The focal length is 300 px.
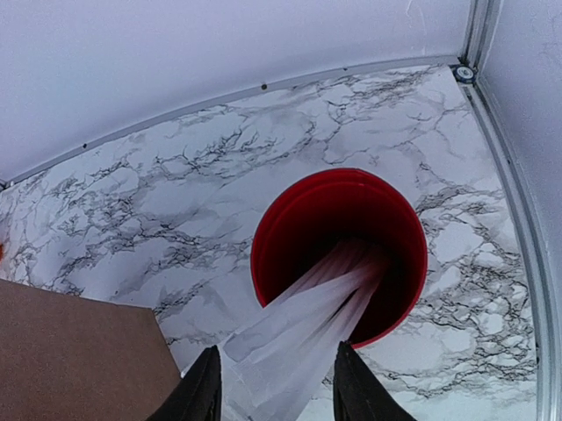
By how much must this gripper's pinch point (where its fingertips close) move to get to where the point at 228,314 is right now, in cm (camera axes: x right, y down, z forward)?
(-5.2, 6.8, 23.2)

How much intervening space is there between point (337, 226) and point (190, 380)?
20.4cm

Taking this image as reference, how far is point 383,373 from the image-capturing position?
25.6 cm

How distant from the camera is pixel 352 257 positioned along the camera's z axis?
249 mm

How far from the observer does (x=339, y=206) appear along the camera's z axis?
22.4 cm

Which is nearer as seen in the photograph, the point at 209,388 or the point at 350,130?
the point at 209,388

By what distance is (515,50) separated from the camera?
0.269 m

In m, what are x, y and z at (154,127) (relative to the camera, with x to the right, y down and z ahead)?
(-0.204, -0.139, 0.483)

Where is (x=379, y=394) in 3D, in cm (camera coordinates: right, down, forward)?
(2.6, 4.6, 6.3)

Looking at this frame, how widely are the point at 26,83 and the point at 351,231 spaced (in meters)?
0.576

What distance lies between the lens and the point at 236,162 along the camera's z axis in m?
0.401

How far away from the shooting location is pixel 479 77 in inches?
14.50

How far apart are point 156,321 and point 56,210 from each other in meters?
0.351

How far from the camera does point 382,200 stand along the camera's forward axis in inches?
7.52

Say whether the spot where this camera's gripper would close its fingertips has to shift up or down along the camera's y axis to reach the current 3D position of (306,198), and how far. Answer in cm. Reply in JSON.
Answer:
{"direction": "up", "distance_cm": 5.8}

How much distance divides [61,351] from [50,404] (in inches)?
2.10

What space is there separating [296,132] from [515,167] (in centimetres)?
30.5

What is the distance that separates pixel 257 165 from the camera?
0.389m

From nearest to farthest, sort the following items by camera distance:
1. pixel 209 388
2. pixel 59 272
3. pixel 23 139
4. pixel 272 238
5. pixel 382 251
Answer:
pixel 209 388
pixel 272 238
pixel 382 251
pixel 59 272
pixel 23 139

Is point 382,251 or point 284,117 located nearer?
point 382,251

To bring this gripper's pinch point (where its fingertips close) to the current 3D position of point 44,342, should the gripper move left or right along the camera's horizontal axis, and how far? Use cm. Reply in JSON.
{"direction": "left", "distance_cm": 18.2}

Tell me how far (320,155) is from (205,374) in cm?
32.3

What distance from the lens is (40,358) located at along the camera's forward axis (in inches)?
6.37

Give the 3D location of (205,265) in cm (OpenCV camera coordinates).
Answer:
(-8.2, 6.9, 35.7)

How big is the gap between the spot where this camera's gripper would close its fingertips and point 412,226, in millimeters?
116

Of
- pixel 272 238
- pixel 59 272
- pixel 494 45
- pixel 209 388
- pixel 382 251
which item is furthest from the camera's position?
pixel 59 272

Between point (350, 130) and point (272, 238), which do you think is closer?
point (272, 238)
